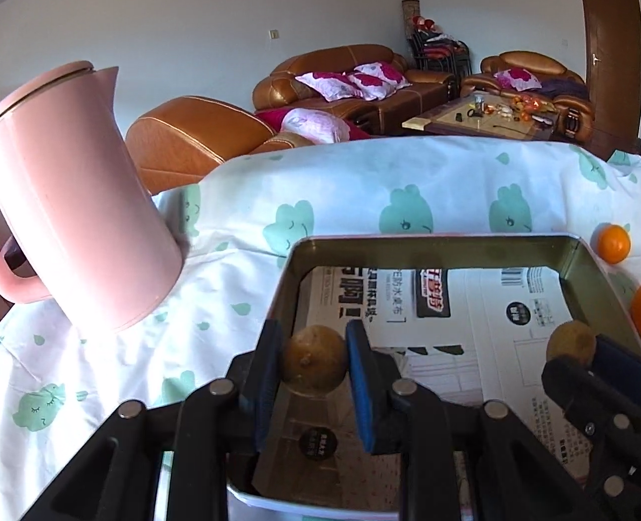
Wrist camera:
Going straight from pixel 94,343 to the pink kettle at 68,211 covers 11.8 centimeters.
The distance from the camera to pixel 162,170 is 117.9 centimeters.
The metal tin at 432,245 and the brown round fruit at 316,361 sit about 11.6 centimeters from each other.
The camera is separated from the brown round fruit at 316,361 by 10.0 centimeters.
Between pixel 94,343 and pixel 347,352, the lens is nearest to pixel 347,352.
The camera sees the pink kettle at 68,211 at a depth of 16.3 centimeters.
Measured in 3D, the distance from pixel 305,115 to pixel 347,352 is 127.2 centimeters.
